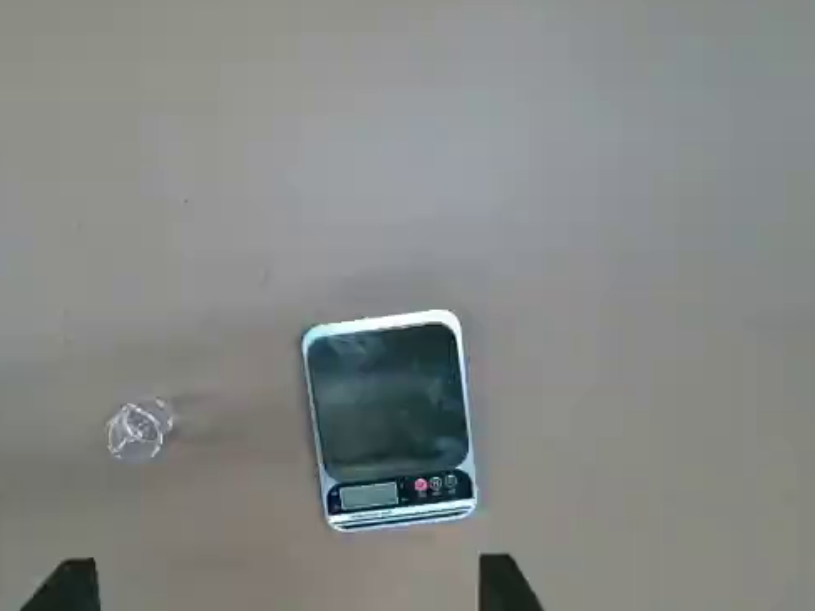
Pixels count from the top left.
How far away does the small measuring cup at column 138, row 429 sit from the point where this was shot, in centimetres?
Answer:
I'd estimate 62.2 cm.
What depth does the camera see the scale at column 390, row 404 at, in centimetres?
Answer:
It's about 59.6 cm away.
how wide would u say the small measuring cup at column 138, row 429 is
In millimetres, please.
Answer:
I'd estimate 61 mm.
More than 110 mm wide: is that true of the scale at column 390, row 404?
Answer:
yes
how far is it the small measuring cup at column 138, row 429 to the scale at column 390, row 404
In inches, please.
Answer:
The distance is about 9.6 in.
